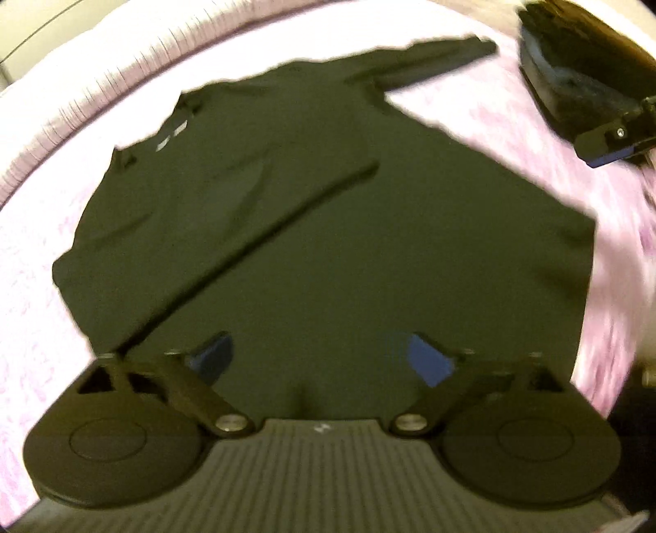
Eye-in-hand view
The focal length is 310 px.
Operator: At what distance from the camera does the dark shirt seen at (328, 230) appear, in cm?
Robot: 32 cm
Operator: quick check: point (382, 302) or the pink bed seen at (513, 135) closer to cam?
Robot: point (382, 302)
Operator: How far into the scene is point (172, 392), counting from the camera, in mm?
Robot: 74 mm
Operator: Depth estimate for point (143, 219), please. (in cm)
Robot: 34 cm
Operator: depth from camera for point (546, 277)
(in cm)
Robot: 28 cm
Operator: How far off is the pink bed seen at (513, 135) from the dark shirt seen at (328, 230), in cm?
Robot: 36 cm
